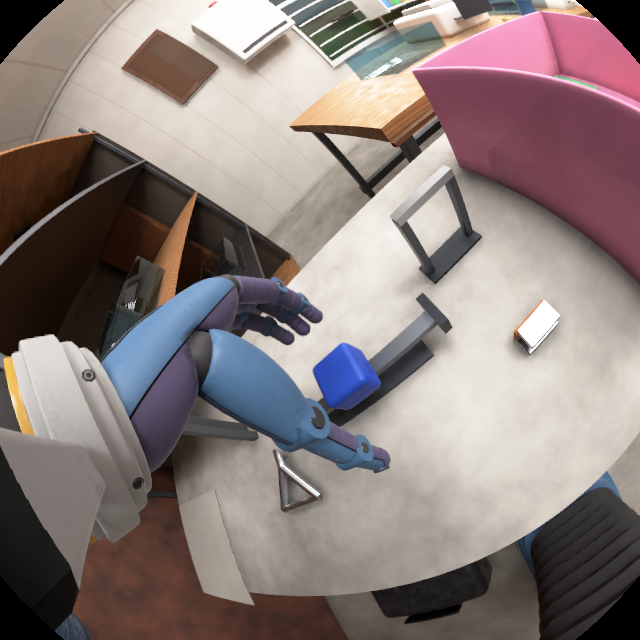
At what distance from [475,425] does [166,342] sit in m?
0.314

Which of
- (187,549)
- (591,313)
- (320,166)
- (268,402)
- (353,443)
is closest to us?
(268,402)

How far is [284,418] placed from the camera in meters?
0.091

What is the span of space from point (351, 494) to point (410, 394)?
175mm

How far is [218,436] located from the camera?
15.82 inches

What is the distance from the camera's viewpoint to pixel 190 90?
1251mm

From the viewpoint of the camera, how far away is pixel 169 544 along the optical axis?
0.622 m

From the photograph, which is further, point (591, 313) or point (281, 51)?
point (281, 51)

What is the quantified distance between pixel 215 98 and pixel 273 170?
97.8 cm

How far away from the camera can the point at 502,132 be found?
0.197 meters

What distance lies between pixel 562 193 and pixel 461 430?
34.3 centimetres

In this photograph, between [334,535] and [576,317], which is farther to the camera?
[334,535]

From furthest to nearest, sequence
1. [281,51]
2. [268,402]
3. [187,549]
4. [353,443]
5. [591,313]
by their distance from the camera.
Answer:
[281,51] > [187,549] > [591,313] > [353,443] > [268,402]

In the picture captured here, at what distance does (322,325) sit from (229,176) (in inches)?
90.32

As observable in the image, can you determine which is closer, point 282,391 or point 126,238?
point 282,391

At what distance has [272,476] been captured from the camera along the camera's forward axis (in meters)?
0.405

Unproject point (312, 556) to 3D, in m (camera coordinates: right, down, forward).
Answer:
(-0.013, 0.403, 0.283)

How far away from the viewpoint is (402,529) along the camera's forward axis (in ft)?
0.762

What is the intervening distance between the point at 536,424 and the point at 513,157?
35.4cm

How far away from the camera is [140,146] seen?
4.695 ft

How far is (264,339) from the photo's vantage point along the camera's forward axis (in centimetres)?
56.6

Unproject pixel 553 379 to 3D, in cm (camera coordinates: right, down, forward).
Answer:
(27.1, 6.9, 18.9)

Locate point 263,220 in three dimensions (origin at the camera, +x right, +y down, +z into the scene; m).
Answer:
(-0.618, -1.088, 2.502)
